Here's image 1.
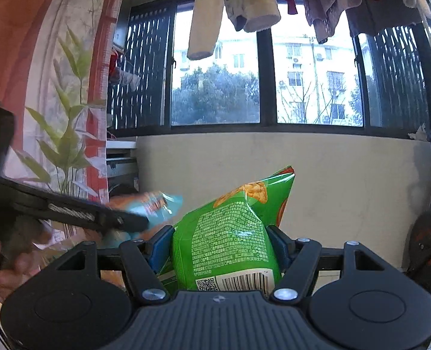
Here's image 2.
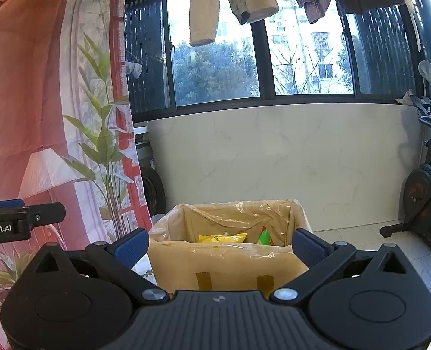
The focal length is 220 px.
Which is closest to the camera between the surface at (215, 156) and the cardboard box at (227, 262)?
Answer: cardboard box at (227, 262)
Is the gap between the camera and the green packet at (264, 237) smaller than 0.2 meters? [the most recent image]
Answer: no
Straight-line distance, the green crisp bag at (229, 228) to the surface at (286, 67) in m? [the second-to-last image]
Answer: 1.59
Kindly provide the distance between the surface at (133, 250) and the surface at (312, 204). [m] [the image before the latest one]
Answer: 1.39
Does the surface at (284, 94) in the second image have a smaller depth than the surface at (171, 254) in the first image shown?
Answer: no
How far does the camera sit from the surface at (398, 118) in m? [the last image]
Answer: 1.27
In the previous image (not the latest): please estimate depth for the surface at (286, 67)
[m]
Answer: 1.40
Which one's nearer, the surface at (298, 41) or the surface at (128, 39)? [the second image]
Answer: surface at (298, 41)
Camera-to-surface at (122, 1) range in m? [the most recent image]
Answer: 0.79
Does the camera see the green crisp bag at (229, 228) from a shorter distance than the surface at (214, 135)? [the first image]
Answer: yes
